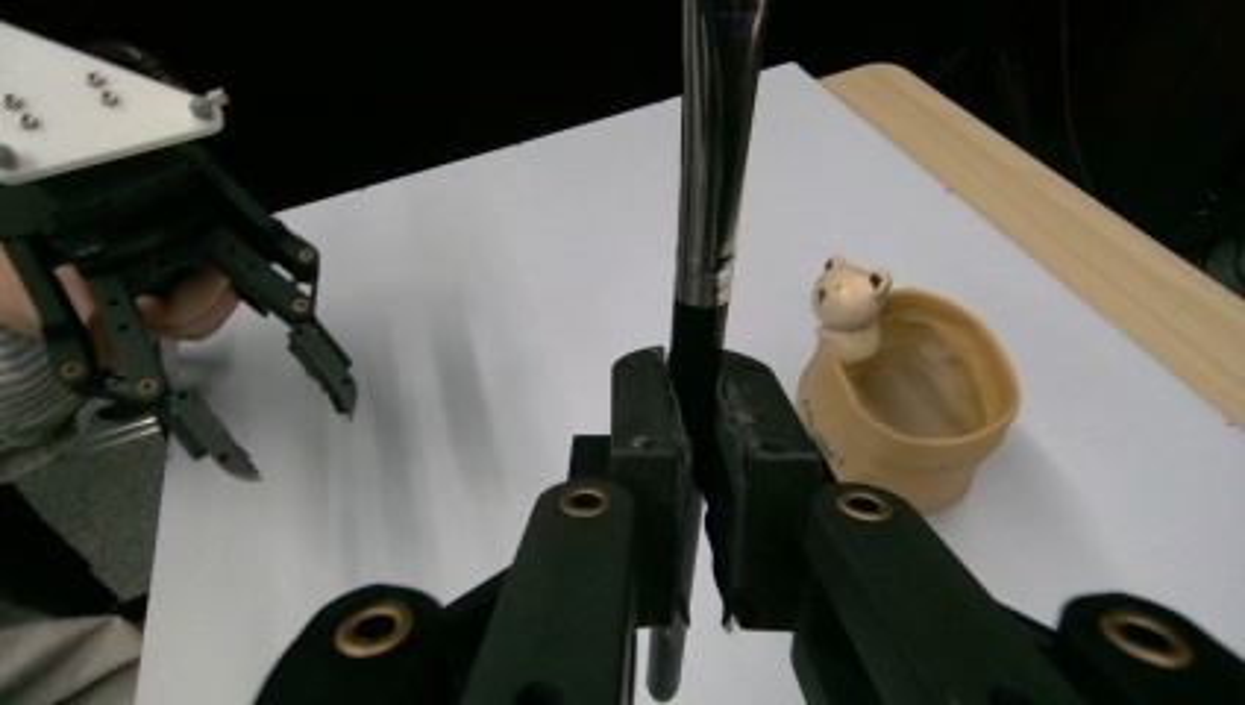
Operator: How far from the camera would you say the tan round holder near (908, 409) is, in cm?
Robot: About 29.8 centimetres.
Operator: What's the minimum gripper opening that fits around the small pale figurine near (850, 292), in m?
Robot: About 0.024 metres.
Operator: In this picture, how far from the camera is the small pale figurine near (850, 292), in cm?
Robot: About 23.9 centimetres.
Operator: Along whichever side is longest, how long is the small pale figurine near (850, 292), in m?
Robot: About 0.034 metres.
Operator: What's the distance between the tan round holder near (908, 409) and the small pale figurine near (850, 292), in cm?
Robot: About 9.1 centimetres.
